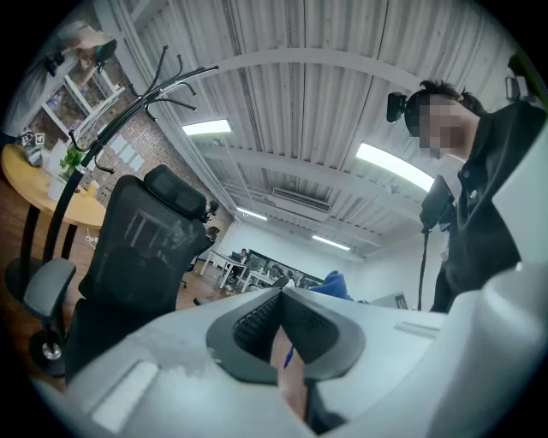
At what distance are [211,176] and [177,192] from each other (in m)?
2.898

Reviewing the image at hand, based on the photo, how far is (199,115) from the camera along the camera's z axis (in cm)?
170.9

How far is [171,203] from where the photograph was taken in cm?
50.4

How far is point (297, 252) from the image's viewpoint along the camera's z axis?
398.8 cm

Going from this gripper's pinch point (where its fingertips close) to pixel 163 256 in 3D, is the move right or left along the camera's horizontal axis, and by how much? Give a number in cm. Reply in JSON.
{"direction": "left", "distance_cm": 51.9}

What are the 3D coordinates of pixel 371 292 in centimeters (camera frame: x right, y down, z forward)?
(220.3, 170.9, 239.2)

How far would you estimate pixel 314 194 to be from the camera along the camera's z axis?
2705 mm

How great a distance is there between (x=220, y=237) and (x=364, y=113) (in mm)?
4497

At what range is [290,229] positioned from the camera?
161.10 inches

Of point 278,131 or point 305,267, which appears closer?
point 278,131

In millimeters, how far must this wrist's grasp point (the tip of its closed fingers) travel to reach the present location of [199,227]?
682

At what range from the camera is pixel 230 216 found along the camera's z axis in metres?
4.415

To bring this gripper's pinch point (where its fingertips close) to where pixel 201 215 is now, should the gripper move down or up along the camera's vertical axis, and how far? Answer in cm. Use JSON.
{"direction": "up", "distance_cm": 8.0}

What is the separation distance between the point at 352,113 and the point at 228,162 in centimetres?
249.6

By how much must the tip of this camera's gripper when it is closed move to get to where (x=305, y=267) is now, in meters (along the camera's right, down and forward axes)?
(0.870, 1.419, 3.734)

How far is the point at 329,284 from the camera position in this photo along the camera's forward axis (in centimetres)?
19.4

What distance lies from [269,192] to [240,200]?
143.4 centimetres

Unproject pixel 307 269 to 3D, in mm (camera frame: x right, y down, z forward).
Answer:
(956, 1522, 3819)

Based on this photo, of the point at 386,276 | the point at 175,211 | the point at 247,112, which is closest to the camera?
the point at 175,211

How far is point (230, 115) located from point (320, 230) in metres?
3.505

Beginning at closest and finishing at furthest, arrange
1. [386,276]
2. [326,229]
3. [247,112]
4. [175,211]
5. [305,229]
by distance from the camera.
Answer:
[175,211] → [247,112] → [386,276] → [326,229] → [305,229]

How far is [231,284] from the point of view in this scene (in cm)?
317.8

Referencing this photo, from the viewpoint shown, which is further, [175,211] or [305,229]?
[305,229]

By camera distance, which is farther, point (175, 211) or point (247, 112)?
point (247, 112)

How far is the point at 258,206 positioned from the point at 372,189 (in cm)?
297.5

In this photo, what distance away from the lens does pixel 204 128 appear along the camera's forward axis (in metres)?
1.509

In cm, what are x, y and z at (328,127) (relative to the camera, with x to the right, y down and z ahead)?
(65.1, -118.9, 136.8)
